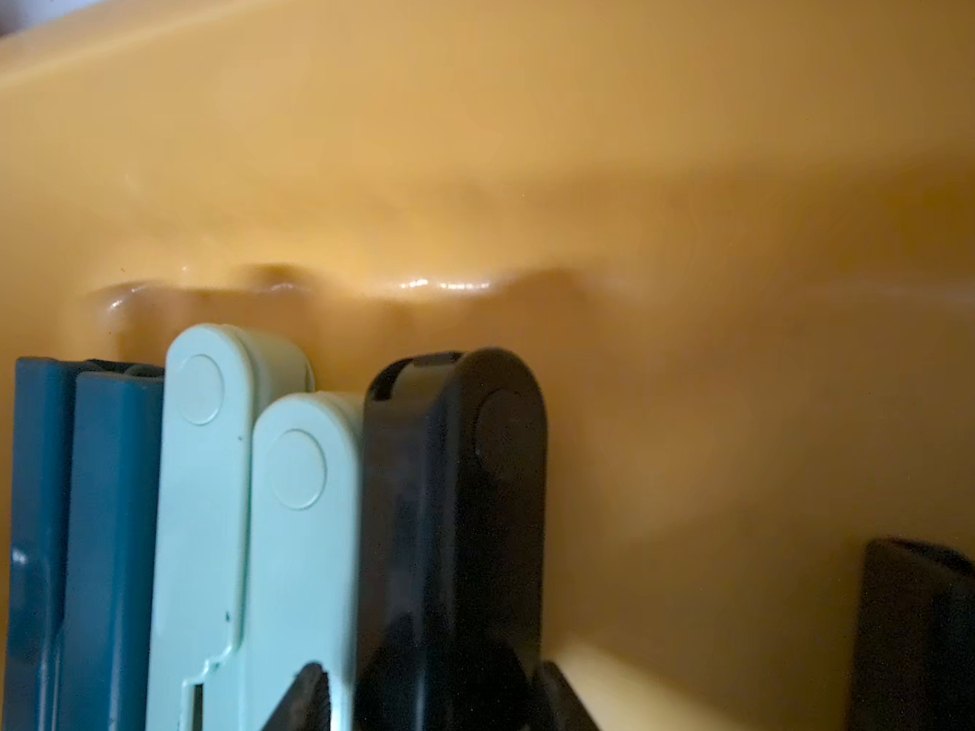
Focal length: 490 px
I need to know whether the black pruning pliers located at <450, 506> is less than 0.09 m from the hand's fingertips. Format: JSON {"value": true}
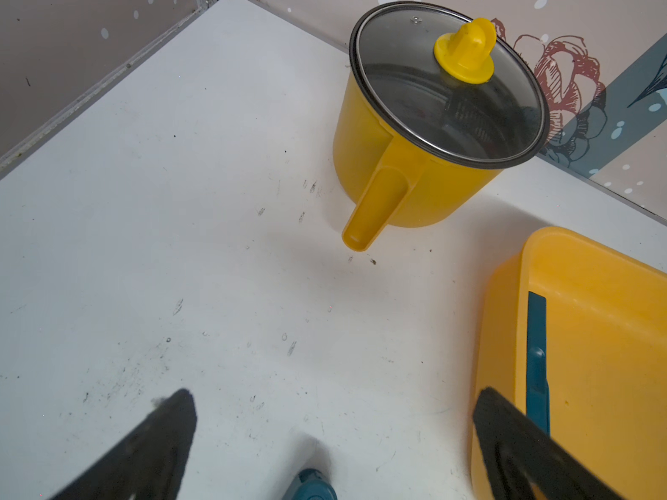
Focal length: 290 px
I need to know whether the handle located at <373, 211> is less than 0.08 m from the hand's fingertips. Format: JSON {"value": false}
